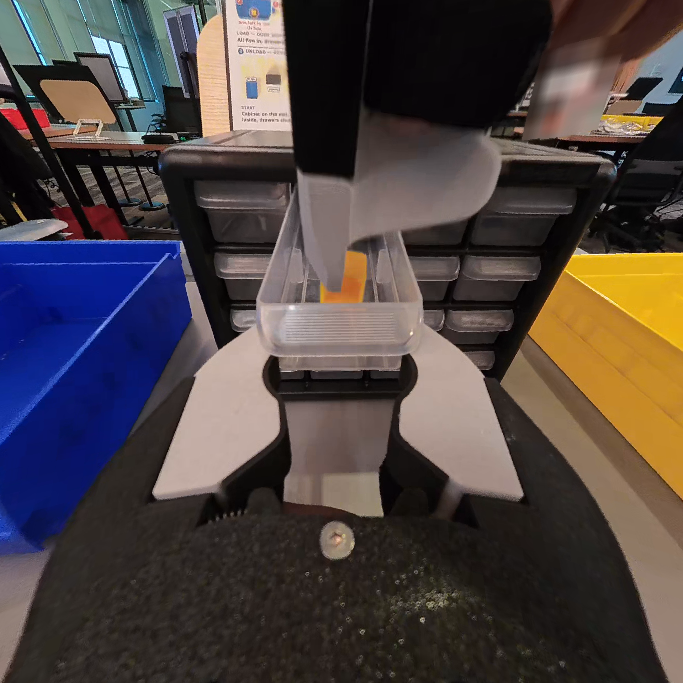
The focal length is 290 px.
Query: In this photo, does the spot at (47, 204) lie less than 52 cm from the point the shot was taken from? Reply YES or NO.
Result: NO
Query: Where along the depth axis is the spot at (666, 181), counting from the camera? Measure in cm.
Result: 204.4 cm
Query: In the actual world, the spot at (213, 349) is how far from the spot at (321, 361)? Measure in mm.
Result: 279 mm
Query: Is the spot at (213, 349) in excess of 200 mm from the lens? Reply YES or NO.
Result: YES
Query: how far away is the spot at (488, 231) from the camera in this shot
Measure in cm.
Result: 19.8 cm
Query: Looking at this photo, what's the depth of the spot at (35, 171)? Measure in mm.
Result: 962 mm
